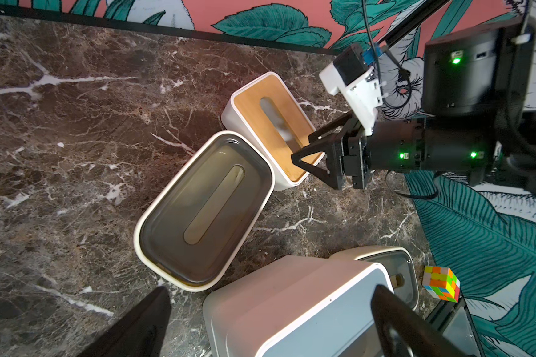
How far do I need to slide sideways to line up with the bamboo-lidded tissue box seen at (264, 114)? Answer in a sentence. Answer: Centering the tool tip on the bamboo-lidded tissue box seen at (264, 114) calls for a sideways translation of 0.7 centimetres left.
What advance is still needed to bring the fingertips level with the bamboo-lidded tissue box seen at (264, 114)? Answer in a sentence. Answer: The bamboo-lidded tissue box seen at (264, 114) lies ahead of the gripper tips, along the gripper axis, by 30.7 centimetres.
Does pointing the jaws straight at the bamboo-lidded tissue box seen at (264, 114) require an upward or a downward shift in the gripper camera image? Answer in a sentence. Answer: In the camera picture, the vertical way to aim at the bamboo-lidded tissue box seen at (264, 114) is up.
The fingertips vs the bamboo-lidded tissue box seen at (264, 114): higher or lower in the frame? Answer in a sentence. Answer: In the frame, the fingertips appear lower than the bamboo-lidded tissue box seen at (264, 114).
